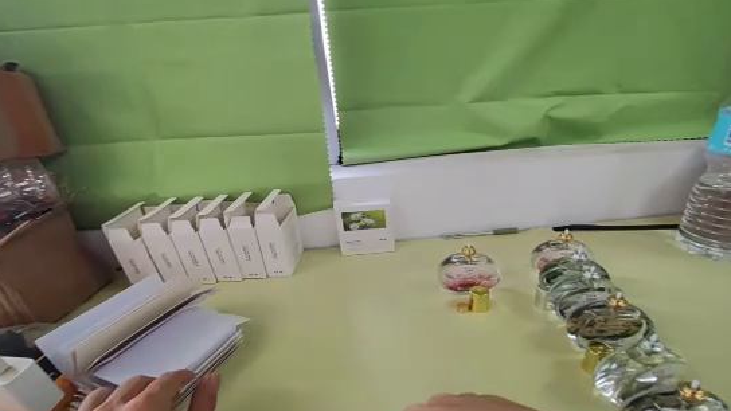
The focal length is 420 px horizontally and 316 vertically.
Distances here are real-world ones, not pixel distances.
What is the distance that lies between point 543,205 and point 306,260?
370 mm

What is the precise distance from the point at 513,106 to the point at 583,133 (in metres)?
0.140

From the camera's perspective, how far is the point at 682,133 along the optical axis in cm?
68.8

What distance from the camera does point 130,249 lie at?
1.744 feet

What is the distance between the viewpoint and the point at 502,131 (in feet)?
2.129

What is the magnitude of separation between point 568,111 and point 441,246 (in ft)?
1.154

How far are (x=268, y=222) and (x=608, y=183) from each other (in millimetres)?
508

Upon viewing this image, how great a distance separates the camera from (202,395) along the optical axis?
310 millimetres

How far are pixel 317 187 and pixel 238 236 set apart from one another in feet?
0.441

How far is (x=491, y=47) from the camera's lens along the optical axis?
0.603m

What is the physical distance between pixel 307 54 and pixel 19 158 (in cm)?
37.2

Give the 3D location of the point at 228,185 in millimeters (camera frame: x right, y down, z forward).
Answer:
(-188, -38, 578)

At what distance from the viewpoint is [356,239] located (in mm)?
601

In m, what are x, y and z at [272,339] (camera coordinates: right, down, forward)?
(-0.098, 0.186, 0.456)

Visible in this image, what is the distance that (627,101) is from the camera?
0.657m

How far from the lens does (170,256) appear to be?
0.549 meters

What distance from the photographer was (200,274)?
1.860 feet

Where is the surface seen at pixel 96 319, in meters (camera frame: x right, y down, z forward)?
(-0.250, 0.139, 0.401)
